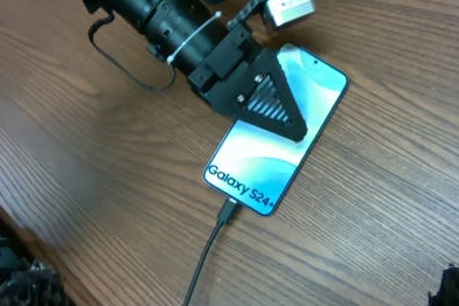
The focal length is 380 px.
Would you say the phone is less than 10 cm from the gripper's fingertips?
=> no
